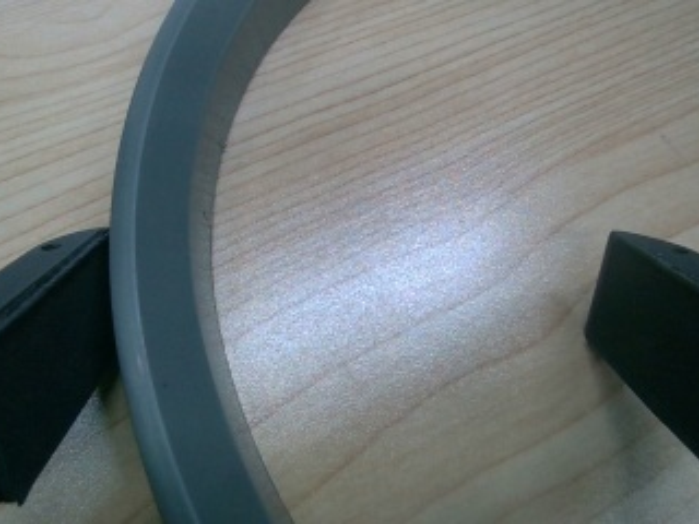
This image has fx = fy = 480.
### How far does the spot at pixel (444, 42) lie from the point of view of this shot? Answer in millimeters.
Somewhere near 129 mm.

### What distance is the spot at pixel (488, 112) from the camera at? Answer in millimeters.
About 120 mm.

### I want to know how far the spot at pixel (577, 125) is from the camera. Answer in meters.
The camera is 0.120 m from the spot at pixel (577, 125).

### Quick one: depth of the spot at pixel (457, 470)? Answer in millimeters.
88 mm from the camera.

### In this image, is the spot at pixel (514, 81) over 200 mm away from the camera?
No

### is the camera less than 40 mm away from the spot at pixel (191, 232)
No

